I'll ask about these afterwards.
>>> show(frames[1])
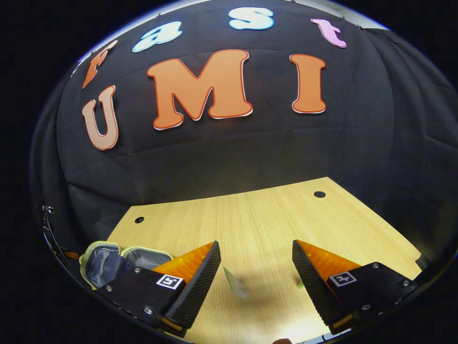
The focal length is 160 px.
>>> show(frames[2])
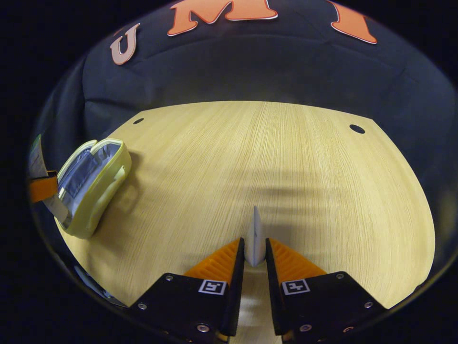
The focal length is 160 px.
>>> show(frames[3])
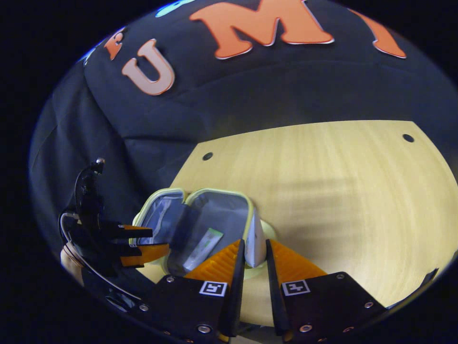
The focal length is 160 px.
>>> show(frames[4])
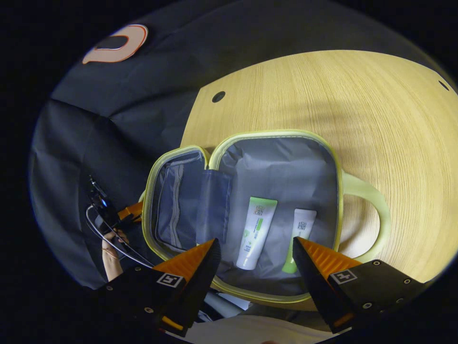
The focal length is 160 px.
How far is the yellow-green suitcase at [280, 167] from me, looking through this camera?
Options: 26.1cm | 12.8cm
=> 26.1cm
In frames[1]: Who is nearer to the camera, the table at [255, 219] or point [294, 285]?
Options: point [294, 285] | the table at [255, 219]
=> point [294, 285]
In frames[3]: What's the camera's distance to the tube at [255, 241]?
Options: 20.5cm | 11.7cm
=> 11.7cm
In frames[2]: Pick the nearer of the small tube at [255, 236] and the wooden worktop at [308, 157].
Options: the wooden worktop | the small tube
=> the small tube
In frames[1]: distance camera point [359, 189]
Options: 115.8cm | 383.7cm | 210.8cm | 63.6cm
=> 63.6cm
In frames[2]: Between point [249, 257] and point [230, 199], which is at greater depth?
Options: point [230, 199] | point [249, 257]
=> point [230, 199]
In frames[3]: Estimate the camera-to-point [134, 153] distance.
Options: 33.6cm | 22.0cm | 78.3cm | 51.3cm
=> 78.3cm
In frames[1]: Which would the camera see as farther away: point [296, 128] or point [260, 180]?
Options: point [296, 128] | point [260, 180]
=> point [260, 180]
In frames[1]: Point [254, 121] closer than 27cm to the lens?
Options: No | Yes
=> No
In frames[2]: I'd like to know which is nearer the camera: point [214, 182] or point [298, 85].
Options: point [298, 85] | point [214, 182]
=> point [214, 182]
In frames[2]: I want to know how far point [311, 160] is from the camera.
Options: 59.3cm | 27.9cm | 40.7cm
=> 27.9cm
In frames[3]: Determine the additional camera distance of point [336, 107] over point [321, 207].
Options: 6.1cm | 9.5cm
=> 9.5cm
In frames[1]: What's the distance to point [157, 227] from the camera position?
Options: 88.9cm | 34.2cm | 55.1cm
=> 55.1cm
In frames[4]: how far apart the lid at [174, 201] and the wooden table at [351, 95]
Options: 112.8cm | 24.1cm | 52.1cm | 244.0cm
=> 52.1cm
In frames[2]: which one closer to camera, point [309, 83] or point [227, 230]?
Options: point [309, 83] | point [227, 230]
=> point [227, 230]
